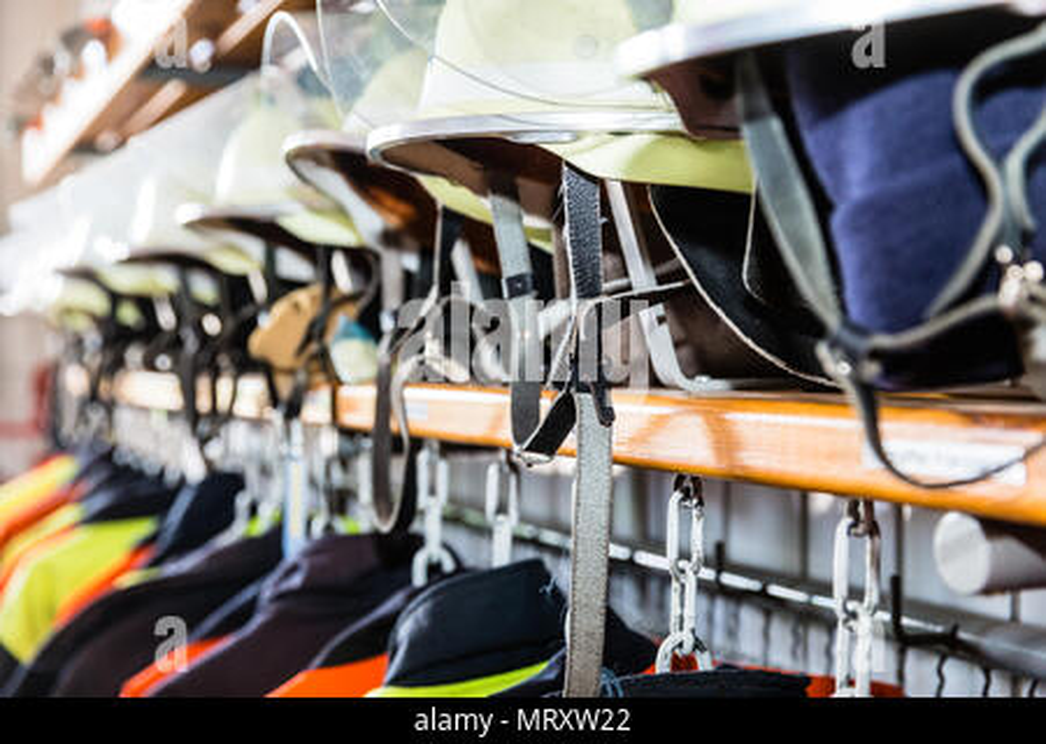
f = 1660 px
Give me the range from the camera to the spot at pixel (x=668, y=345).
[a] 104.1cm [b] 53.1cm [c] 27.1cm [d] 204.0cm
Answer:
a
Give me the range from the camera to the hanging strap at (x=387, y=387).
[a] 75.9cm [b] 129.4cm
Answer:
b
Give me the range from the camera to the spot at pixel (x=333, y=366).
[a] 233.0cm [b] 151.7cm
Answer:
b
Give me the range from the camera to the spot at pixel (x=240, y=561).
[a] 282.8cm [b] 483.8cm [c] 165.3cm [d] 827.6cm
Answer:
c
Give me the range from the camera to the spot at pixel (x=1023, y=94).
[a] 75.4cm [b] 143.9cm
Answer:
a
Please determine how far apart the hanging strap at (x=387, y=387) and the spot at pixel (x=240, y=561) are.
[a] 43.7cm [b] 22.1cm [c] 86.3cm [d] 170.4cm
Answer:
a
